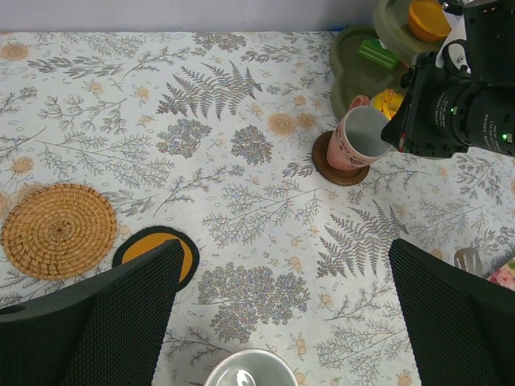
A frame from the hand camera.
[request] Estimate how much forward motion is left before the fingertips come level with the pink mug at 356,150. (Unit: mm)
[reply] 265 millimeters along the approach axis.
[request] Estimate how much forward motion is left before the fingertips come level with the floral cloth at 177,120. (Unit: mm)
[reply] 300 millimeters along the approach axis.
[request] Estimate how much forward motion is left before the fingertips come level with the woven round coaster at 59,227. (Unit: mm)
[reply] 134 millimeters along the approach axis.
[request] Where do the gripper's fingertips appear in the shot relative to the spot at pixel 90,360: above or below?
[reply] In the shot, the gripper's fingertips are above the spot at pixel 90,360.
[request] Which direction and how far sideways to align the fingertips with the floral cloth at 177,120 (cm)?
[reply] 15.2 centimeters left, approximately.
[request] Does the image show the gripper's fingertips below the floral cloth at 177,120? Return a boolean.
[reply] True.
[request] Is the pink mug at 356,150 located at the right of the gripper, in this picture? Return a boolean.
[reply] True
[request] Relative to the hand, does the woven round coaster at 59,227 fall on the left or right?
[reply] Left for the woven round coaster at 59,227.
